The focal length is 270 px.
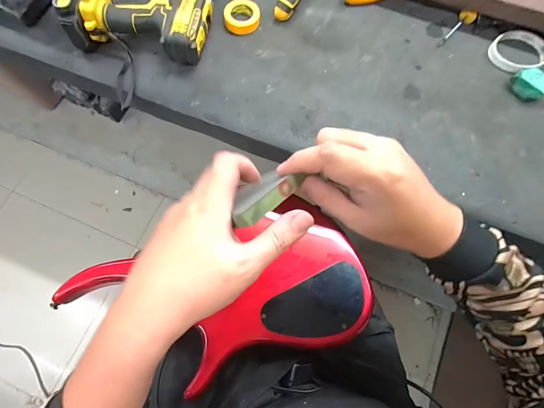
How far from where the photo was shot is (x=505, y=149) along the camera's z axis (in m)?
0.427

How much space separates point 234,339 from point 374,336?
9.28 inches

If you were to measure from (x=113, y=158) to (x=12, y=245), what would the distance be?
530 mm

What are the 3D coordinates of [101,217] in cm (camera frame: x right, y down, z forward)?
(-73.3, 6.1, 113.0)

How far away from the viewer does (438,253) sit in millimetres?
256

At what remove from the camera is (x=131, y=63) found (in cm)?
44.4

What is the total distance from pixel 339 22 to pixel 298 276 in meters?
0.438

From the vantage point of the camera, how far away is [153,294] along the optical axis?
192 mm

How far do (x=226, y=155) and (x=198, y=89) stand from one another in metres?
0.249

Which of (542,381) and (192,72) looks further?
(192,72)

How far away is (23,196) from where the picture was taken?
1.151m

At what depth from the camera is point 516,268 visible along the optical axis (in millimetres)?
269

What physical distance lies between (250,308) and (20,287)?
117.6 centimetres

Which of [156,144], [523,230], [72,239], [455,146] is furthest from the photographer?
[156,144]

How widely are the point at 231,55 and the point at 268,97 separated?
0.101 metres

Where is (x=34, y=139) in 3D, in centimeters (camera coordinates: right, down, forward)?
(-112.6, -30.0, 124.8)

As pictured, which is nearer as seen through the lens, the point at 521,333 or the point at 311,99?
the point at 521,333

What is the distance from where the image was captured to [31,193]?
1.166 metres

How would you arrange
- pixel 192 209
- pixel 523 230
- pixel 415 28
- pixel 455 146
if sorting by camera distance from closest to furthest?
pixel 192 209 → pixel 523 230 → pixel 455 146 → pixel 415 28

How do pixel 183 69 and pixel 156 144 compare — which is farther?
pixel 156 144

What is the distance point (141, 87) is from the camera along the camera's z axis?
434mm

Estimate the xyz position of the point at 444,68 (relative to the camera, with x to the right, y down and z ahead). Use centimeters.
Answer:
(27.7, -21.7, 47.4)

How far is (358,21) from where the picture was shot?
1.630ft
